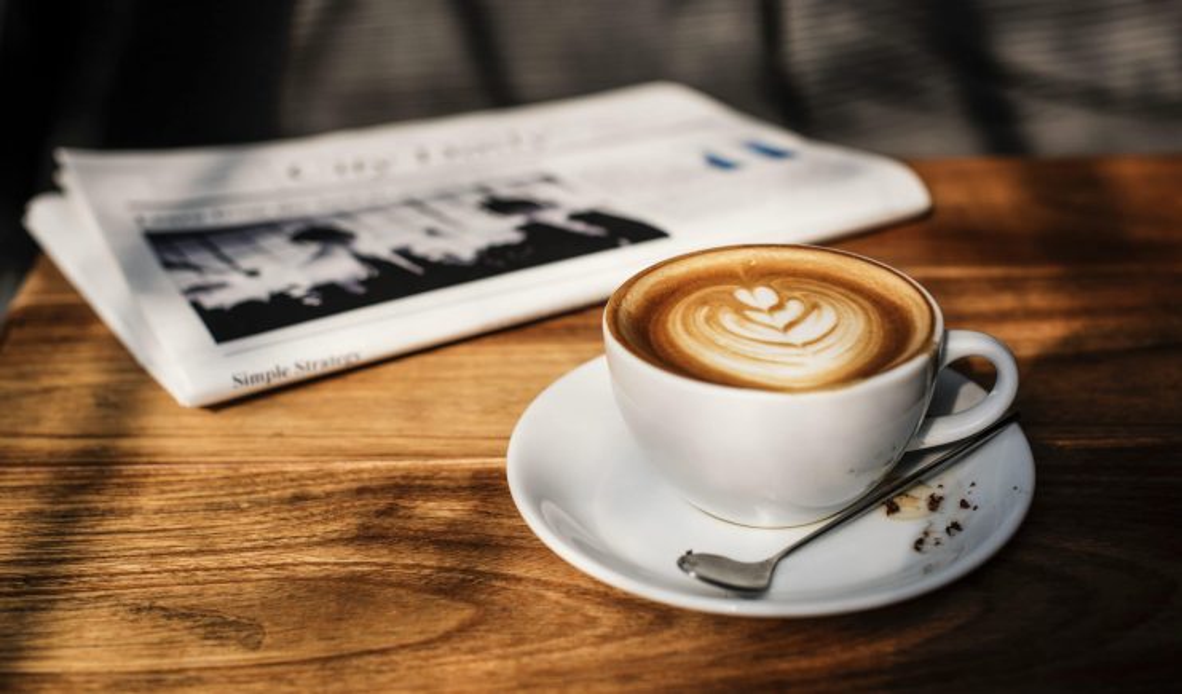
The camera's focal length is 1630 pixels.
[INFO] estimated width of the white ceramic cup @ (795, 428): 4.2 inches
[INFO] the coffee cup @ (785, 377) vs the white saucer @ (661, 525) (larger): the white saucer
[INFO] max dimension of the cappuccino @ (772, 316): 3.9 inches
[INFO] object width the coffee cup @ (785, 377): 3.2 inches
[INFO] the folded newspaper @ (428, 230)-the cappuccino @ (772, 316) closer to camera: the cappuccino
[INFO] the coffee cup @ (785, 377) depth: 18.3 inches
